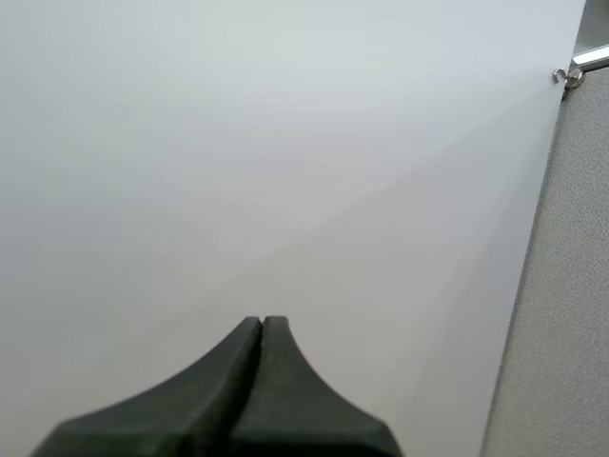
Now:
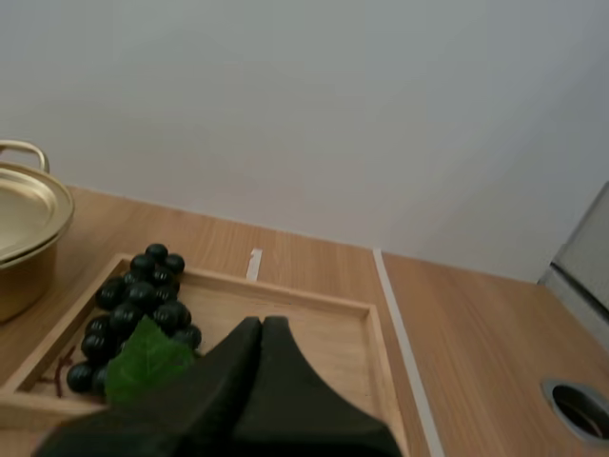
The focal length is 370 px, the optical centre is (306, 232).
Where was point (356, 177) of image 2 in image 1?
out of view
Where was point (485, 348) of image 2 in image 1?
out of view
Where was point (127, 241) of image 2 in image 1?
out of view
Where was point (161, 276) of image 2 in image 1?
out of view
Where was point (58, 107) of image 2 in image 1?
out of view
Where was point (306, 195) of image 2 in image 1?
out of view
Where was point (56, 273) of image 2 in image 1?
out of view
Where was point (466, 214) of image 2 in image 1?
out of view
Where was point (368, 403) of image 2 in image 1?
out of view
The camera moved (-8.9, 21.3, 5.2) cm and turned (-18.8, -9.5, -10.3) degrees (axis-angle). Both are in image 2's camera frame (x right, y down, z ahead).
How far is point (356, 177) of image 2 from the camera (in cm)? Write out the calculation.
Same point in image 1: out of view, so can't triangulate
Estimated depth: about 47.5 cm
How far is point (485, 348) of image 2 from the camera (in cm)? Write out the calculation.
Same point in image 1: out of view, so can't triangulate
Estimated depth: about 39.6 cm
